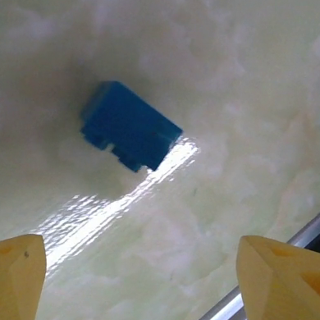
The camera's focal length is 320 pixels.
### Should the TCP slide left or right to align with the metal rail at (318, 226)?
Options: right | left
right

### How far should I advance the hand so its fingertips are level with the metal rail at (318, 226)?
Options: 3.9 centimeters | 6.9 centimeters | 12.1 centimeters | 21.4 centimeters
6.9 centimeters

